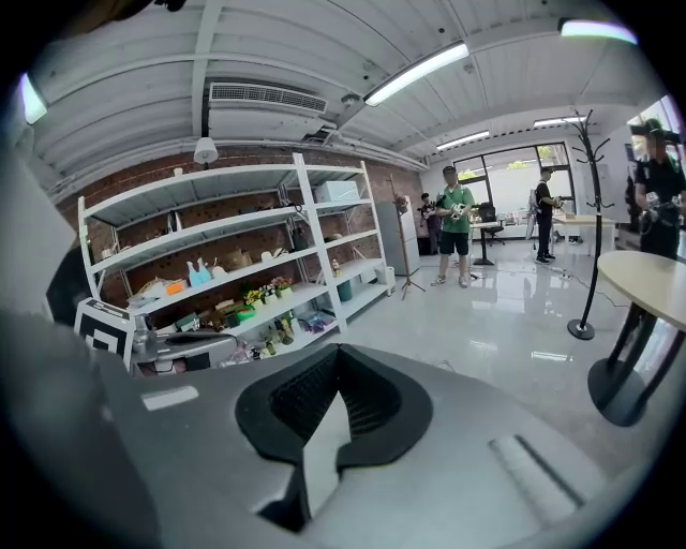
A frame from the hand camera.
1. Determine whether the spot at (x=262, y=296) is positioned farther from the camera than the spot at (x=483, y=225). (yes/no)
no
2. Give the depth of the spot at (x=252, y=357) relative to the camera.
around 124 centimetres
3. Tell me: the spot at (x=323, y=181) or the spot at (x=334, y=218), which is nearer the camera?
the spot at (x=323, y=181)
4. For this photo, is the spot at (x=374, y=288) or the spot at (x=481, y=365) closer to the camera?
the spot at (x=481, y=365)
